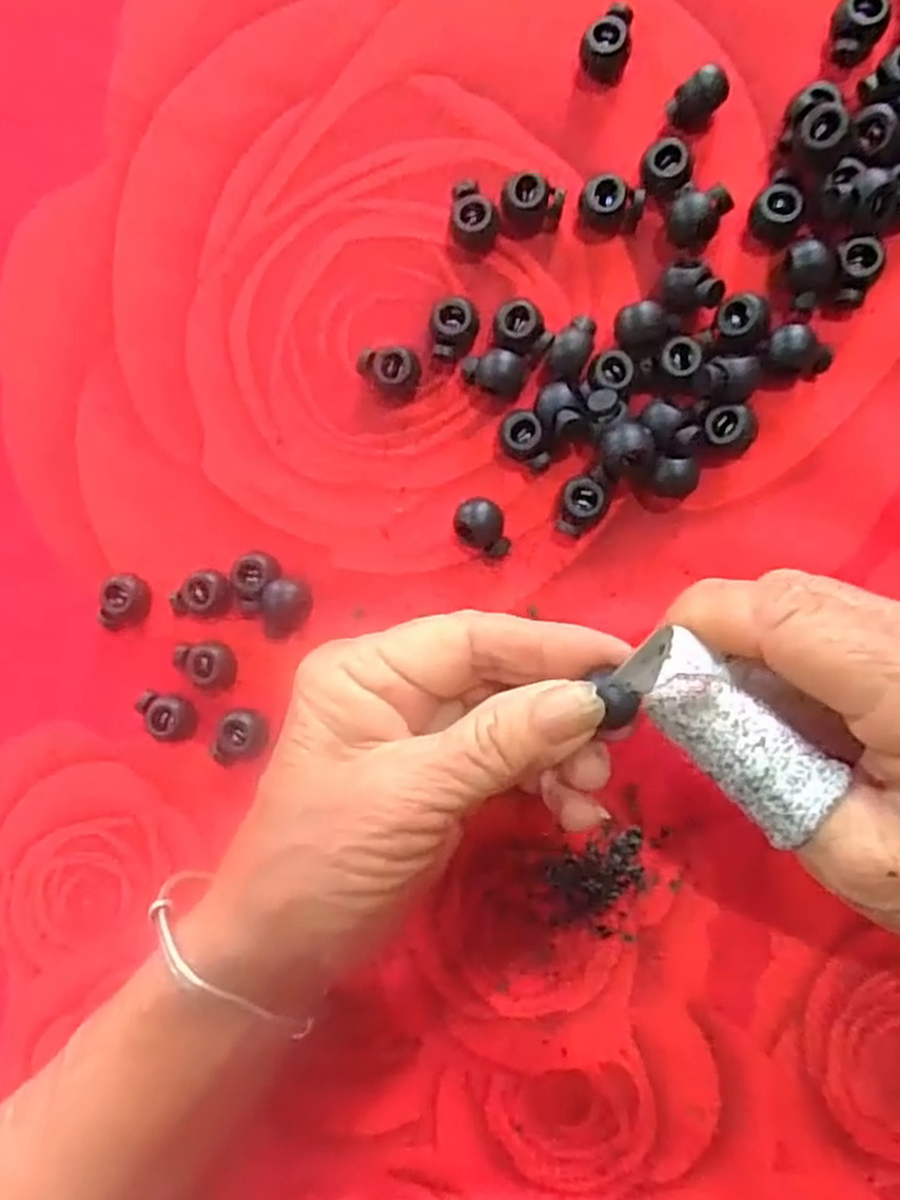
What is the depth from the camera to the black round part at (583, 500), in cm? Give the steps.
Opposite edges: (582, 473), (582, 535)
Physical size across the view ≈ 1.9 cm
Apparent size = 535 - 473 = 62 px
Focal length ≈ 800 px
Depth = focal length × physical size / apparent size = 800 × 1.9 / 62 = 24.5 cm
